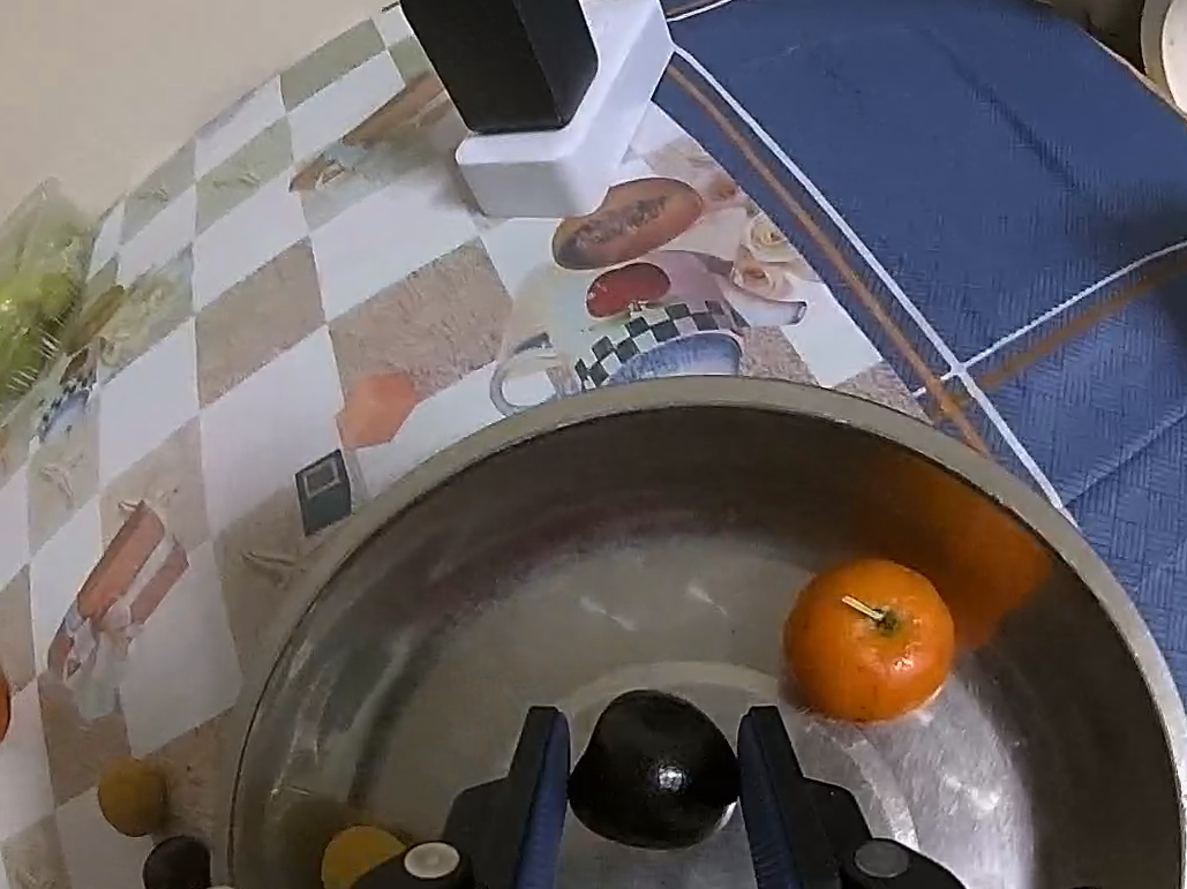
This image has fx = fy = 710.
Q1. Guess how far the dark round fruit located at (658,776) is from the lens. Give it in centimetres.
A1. 11

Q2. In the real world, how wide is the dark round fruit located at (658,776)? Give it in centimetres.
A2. 3

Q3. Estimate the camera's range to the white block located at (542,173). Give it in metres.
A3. 0.21

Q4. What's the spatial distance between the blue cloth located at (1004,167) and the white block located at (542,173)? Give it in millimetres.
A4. 162

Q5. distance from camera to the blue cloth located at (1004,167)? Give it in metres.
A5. 0.20

